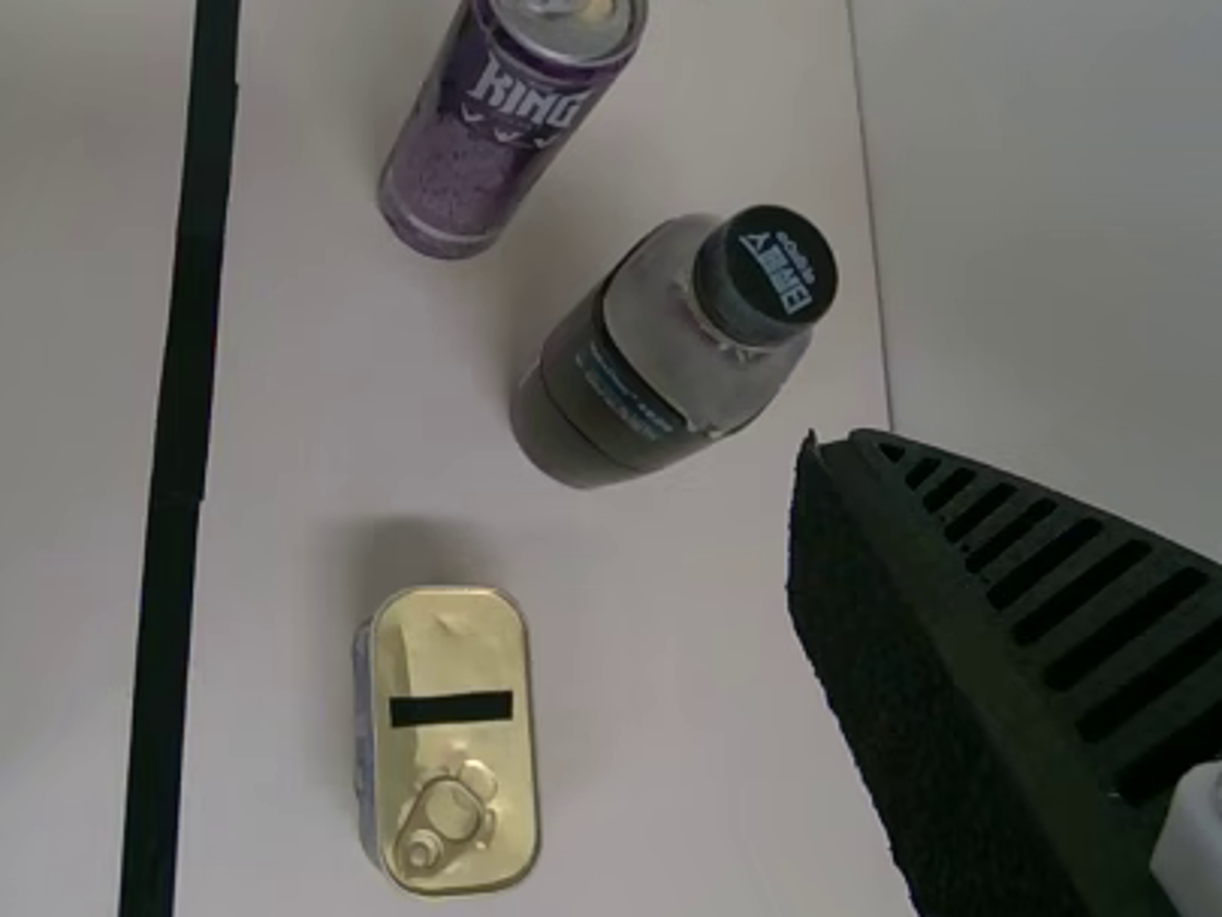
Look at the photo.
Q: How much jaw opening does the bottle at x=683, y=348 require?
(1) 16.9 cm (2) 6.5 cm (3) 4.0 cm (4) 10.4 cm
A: (2) 6.5 cm
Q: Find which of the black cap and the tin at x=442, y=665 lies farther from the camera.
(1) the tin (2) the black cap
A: (1) the tin
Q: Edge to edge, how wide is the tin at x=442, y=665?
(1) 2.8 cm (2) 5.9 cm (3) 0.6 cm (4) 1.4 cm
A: (2) 5.9 cm
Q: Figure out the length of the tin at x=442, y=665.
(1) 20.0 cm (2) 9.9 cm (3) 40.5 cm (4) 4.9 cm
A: (2) 9.9 cm
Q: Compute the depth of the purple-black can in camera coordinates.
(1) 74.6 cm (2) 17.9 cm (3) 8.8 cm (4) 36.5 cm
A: (4) 36.5 cm
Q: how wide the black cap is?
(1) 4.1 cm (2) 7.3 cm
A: (1) 4.1 cm
